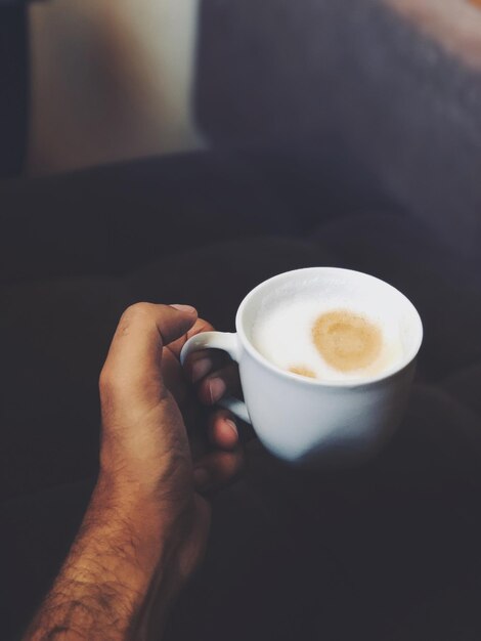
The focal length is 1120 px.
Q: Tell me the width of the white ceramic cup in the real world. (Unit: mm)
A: Around 96 millimeters.
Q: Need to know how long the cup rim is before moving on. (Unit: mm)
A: Around 89 millimeters.
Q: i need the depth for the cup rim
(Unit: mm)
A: Around 515 millimeters.
